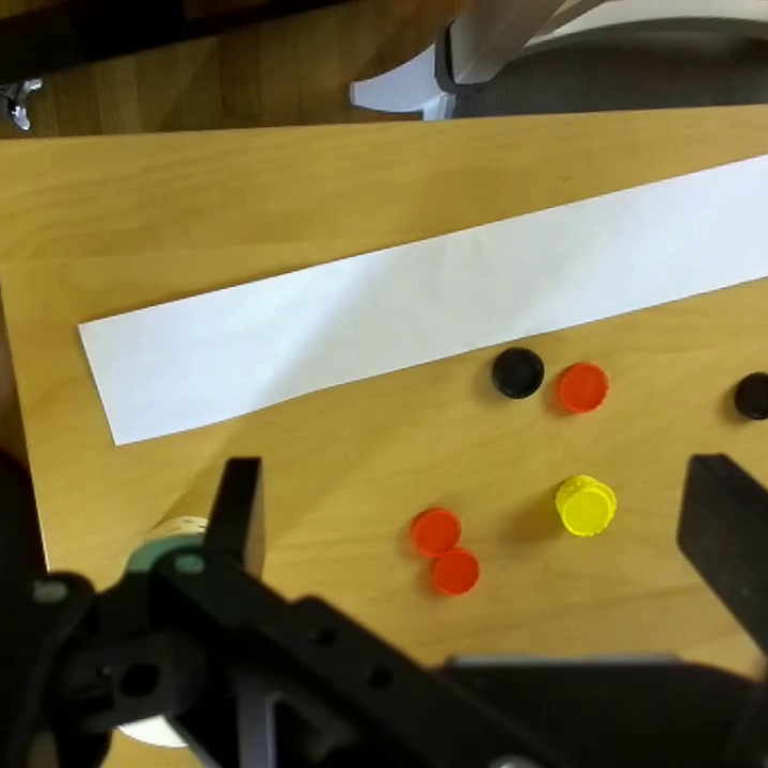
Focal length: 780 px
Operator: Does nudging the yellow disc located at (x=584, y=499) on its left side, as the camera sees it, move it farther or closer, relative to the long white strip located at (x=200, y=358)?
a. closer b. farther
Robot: b
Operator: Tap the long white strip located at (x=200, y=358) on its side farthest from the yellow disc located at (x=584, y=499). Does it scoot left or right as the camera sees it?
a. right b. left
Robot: a
